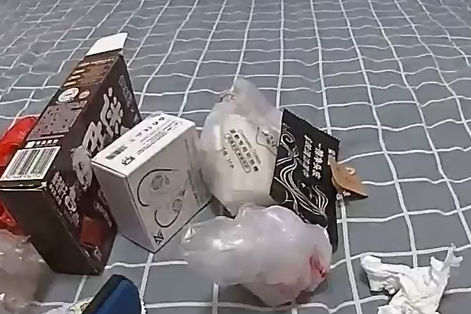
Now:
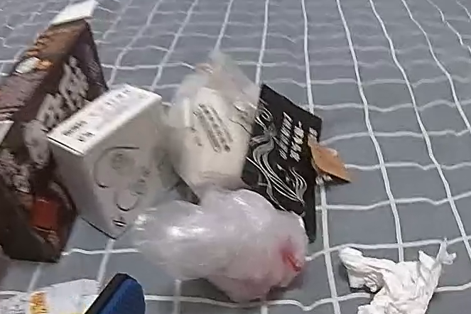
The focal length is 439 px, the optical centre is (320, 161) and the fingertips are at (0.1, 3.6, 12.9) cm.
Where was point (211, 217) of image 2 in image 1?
[248, 230]
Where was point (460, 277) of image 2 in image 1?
[468, 279]
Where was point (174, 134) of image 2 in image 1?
[207, 157]
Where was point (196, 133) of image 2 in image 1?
[227, 155]
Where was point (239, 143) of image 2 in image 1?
[266, 164]
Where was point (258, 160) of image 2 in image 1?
[284, 178]
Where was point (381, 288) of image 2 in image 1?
[398, 290]
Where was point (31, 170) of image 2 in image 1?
[78, 191]
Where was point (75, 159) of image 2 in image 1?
[119, 181]
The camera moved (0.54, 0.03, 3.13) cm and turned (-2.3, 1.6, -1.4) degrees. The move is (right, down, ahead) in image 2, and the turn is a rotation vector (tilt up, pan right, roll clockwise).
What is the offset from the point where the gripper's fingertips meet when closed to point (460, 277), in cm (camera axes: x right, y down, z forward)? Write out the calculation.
Match in image 1: (468, 279)
Lens distortion: too large to triangulate
Depth ≈ 26.5 cm
Right of the camera ≈ 9.0 cm
Down from the camera ≈ 7.4 cm
Offset = (right, down, depth) − fingertips = (9.0, 7.4, 26.5) − (0.1, 3.6, 12.9) = (8.9, 3.8, 13.6) cm
If I closed now, would that point be between the fingertips? no
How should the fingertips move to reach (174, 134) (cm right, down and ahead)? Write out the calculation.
Match in image 1: (207, 157)
Lens distortion: too large to triangulate
Depth ≈ 27.2 cm
Right of the camera ≈ -9.4 cm
Down from the camera ≈ -1.7 cm
Offset = (right, down, depth) − fingertips = (-9.4, -1.7, 27.2) − (0.1, 3.6, 12.9) = (-9.5, -5.3, 14.3) cm
If I closed now, would that point be between the fingertips? no
